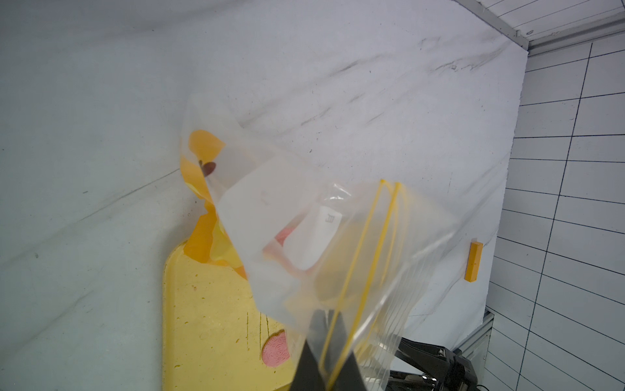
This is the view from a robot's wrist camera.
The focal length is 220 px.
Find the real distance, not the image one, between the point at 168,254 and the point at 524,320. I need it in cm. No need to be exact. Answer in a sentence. The vector from the point at 168,254 to the point at 524,320 has a length of 86 cm.
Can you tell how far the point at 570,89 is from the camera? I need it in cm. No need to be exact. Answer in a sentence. The point at 570,89 sits 52 cm from the camera.
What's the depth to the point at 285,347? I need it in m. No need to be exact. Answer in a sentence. From the lens, the point at 285,347 is about 0.29 m away.
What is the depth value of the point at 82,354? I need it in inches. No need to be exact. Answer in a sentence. The distance from the camera to the point at 82,354 is 7 in.
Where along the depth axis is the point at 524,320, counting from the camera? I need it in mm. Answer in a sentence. The point at 524,320 has a depth from the camera of 612 mm.
